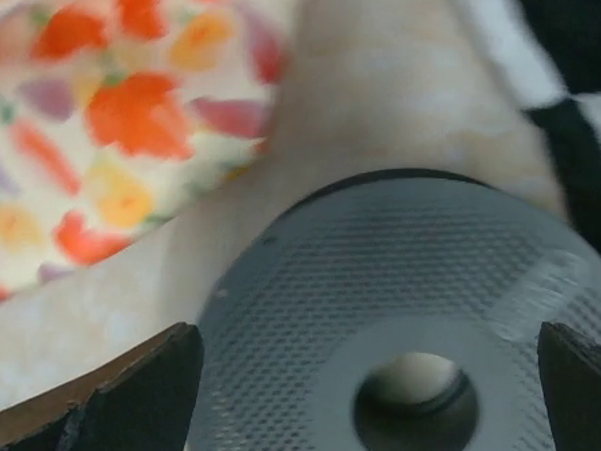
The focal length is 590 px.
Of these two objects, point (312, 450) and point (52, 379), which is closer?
point (312, 450)

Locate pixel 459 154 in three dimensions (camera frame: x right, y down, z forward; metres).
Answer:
(0.080, -0.035, 0.289)

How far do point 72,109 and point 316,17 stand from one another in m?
0.118

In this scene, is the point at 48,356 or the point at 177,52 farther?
the point at 48,356

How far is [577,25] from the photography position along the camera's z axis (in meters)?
0.190

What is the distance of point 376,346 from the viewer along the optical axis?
0.780 ft

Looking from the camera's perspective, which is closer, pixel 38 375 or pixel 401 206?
pixel 401 206

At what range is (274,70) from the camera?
231 millimetres

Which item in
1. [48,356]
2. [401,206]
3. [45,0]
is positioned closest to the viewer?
[401,206]

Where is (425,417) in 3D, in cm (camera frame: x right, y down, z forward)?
(5.9, 9.1, 26.9)

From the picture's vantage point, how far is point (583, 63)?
19.9 cm

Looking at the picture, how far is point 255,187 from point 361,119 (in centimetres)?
6.3

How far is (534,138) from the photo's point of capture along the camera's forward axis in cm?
28.4

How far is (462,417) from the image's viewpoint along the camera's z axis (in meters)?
0.251

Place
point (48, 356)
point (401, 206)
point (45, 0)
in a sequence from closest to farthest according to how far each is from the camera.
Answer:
point (401, 206) < point (45, 0) < point (48, 356)

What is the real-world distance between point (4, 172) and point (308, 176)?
0.134 meters

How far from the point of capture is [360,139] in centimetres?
29.3

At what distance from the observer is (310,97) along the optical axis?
29.1 centimetres

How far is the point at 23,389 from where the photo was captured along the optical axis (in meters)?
0.329

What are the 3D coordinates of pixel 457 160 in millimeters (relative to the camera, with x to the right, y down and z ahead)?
(79, -33, 290)

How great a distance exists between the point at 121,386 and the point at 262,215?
0.205 meters

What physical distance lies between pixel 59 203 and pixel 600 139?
0.756ft

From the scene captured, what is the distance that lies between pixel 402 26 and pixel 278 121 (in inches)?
2.96
